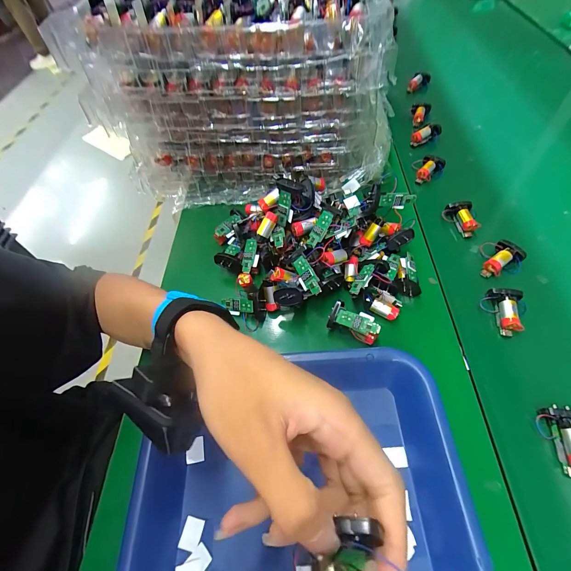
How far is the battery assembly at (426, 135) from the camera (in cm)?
50.3
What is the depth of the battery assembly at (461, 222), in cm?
39.7
